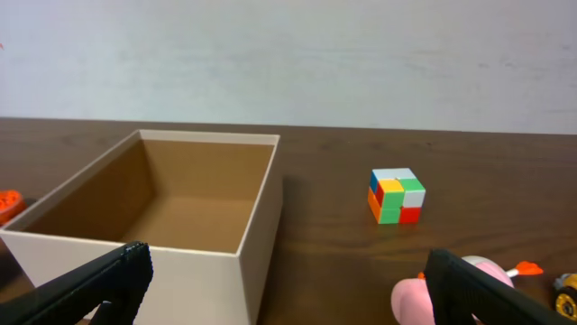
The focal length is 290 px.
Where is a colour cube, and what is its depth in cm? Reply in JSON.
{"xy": [395, 189], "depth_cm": 33.5}
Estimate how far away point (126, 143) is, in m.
0.34
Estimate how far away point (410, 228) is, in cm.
34.7
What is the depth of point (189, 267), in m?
0.20
